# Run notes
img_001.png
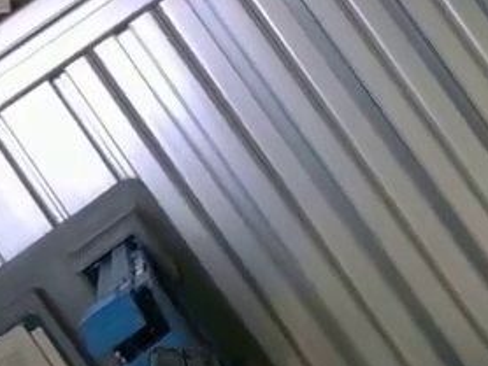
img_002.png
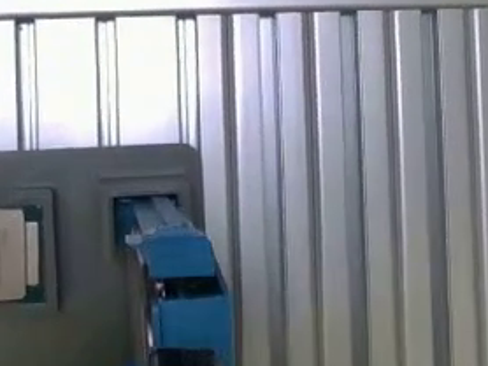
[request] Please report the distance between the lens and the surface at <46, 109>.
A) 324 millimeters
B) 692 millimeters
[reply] A) 324 millimeters
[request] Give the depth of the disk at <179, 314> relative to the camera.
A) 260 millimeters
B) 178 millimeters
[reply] B) 178 millimeters
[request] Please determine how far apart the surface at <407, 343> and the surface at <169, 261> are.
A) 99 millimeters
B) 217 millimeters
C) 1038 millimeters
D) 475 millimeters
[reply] B) 217 millimeters
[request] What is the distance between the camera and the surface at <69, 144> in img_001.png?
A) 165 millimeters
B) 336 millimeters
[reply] B) 336 millimeters
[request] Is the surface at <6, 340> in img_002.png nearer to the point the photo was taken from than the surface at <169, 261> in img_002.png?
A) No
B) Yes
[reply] A) No
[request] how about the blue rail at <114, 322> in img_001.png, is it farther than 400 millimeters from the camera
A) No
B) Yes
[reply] A) No
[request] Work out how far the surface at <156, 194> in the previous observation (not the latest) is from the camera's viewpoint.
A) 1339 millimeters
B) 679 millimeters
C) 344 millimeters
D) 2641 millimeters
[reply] C) 344 millimeters
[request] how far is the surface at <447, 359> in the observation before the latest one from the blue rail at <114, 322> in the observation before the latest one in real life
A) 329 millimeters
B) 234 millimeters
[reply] B) 234 millimeters
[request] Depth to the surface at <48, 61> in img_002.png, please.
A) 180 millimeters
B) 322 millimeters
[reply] B) 322 millimeters
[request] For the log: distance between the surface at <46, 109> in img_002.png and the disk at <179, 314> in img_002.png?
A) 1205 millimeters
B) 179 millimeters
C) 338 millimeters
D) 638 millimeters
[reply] B) 179 millimeters
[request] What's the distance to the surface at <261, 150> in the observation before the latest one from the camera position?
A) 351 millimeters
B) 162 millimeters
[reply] A) 351 millimeters
